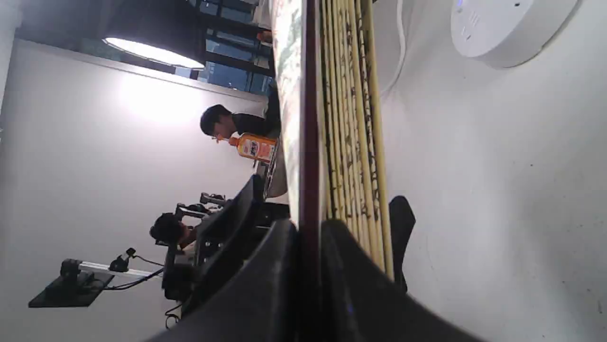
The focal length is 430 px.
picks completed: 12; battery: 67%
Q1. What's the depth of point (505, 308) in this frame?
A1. 1.0 feet.

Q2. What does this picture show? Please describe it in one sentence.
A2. It is a tilted indoor view with a dark gripper and a long dark red bar in front of a pale surface, with a dark-haired person, an orange bottle, a lamp and some dark equipment in the background.

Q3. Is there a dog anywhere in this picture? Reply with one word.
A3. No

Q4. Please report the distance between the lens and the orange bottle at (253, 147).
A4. 6.1 feet.

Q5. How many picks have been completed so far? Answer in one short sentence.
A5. 12 picks have been completed so far.

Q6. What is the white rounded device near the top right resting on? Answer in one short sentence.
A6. It is resting on a pale, whitish surface.

